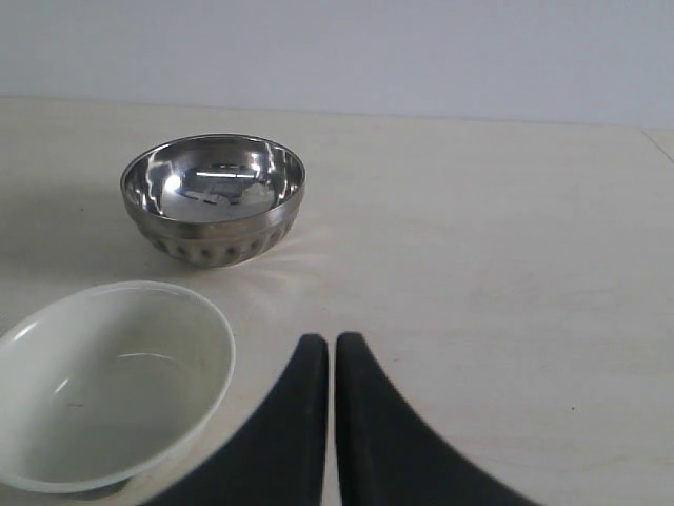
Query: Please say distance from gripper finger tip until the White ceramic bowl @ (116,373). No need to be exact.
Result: 24 cm
